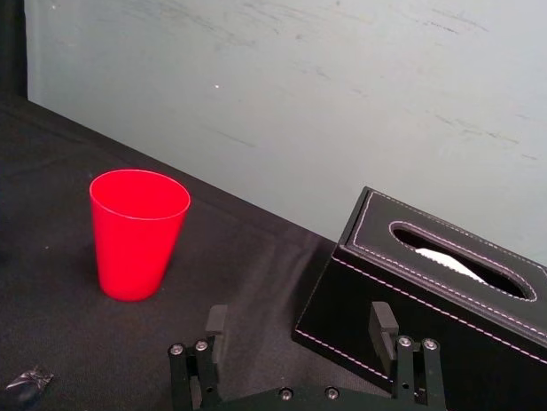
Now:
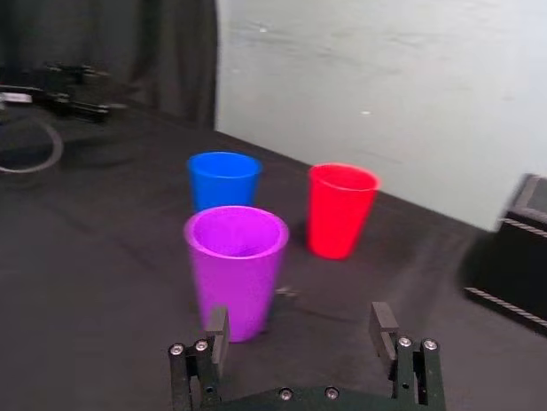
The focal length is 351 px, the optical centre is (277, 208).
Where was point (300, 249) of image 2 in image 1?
[87, 288]
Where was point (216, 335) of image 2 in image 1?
on the gripper
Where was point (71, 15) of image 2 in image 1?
out of view
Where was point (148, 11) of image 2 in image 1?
out of view
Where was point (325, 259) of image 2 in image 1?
[120, 302]
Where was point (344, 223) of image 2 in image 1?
[138, 260]
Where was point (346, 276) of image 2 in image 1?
[144, 328]
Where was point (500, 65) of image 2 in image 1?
[352, 55]
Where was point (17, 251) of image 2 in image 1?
out of view
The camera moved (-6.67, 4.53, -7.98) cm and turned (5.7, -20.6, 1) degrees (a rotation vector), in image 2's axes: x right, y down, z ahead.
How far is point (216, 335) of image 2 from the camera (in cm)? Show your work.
Same point in image 1: it moves with the camera, so can't triangulate
Depth by eye: about 16.0 cm
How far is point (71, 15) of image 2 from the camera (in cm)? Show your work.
Same point in image 1: out of view, so can't triangulate
Depth by eye: about 75.9 cm
